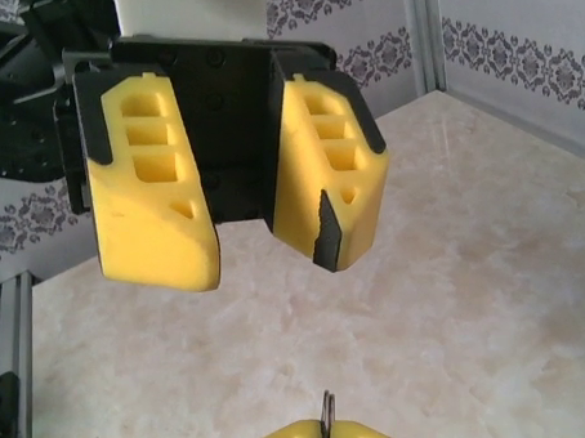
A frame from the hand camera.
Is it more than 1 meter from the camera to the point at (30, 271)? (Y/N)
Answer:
N
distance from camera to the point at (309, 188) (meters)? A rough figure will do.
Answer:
0.15 meters
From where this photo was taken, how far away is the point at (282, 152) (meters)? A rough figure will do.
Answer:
0.17 meters
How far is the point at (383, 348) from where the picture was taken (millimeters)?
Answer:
479 millimeters
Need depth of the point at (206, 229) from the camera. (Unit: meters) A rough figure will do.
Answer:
0.12 meters
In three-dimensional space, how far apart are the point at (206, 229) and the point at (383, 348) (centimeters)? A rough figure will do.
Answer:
39 centimeters
